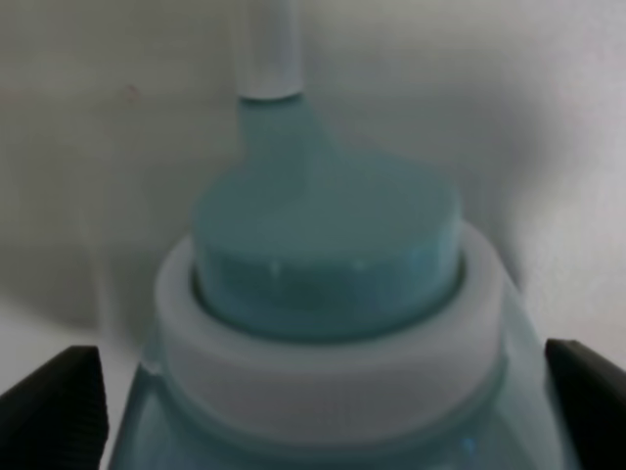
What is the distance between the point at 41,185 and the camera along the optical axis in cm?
11.7

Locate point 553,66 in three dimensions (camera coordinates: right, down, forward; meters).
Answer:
(0.042, -0.030, 0.104)

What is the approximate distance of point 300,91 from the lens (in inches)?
4.37

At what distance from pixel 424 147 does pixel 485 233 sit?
22 mm

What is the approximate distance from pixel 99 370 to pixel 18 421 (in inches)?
1.18

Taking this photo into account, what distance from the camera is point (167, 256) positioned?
12.8 centimetres

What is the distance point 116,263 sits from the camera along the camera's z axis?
12.7 cm

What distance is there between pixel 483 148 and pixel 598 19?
2.8cm

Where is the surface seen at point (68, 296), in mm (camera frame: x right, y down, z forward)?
(-53, 13, 130)

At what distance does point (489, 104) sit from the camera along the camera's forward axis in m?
0.108

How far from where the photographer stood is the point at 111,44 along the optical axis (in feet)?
0.347

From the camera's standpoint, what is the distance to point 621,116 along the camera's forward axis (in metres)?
0.107

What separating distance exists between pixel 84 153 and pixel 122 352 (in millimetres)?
50

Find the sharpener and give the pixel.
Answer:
(329, 293)

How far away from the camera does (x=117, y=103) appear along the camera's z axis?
110 millimetres
